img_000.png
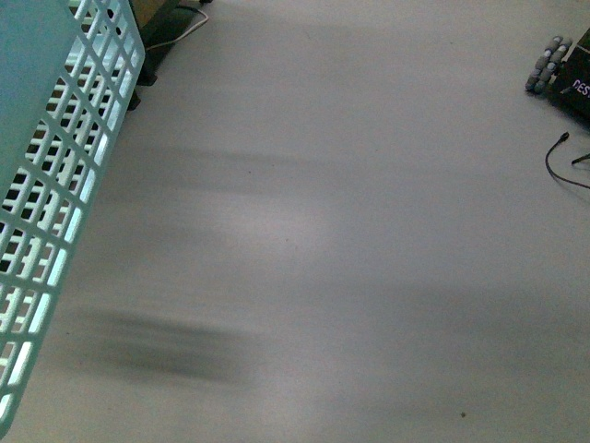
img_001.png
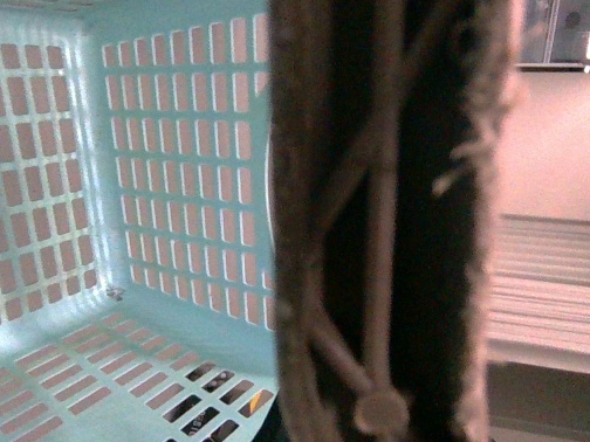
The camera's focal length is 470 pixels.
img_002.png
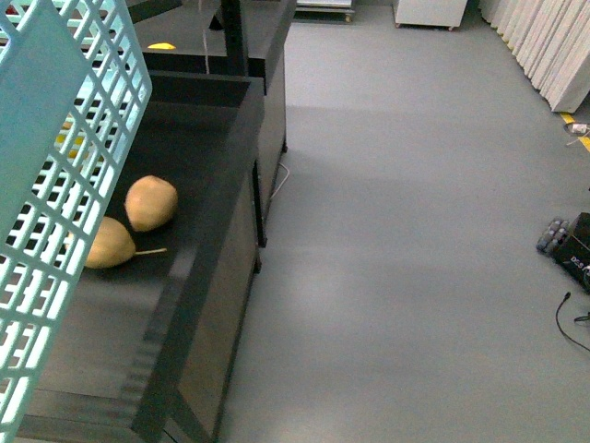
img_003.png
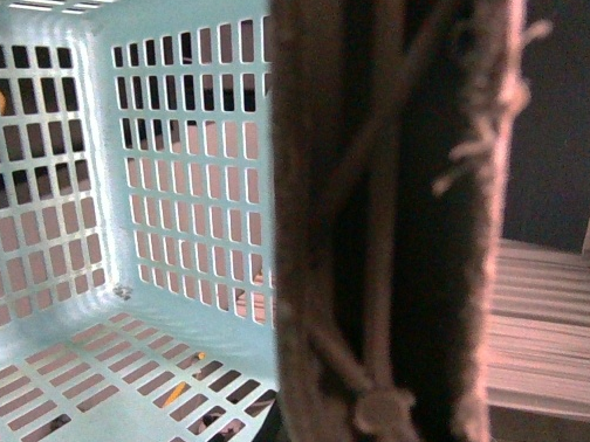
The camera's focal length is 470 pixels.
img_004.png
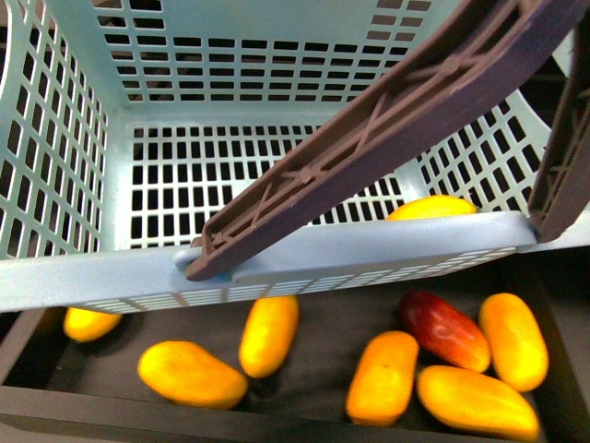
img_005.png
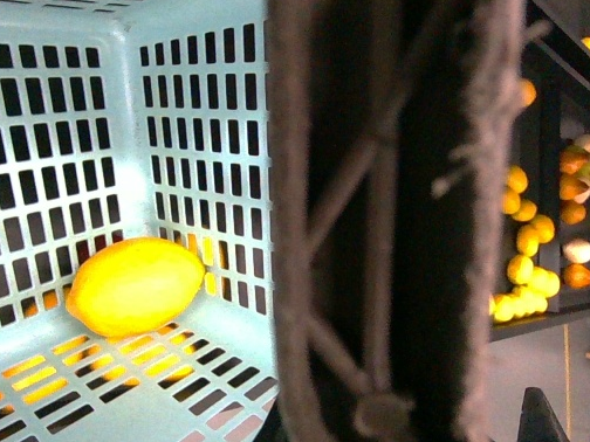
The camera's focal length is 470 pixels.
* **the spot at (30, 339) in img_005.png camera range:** 303 mm
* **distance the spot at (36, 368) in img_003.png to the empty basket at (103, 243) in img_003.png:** 99 mm
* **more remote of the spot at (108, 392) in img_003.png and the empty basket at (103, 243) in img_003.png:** the empty basket at (103, 243) in img_003.png
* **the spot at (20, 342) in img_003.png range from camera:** 317 mm
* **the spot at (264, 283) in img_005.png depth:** 297 mm
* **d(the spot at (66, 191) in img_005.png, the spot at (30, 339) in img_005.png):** 99 mm
